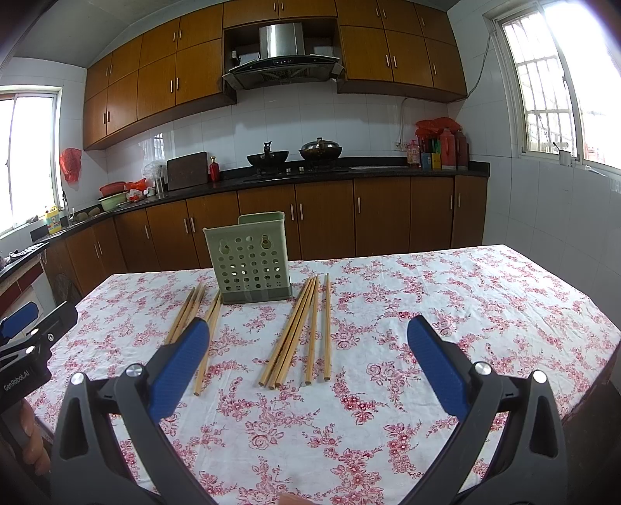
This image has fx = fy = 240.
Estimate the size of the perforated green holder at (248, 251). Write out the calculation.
Physical size ≈ 15.7 cm
Edges: (242, 215), (251, 302)
Size in the image = √((251 - 242)² + (302 - 215)²) = 87 px
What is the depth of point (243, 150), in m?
1.897
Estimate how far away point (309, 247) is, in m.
1.639
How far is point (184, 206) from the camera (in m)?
1.483
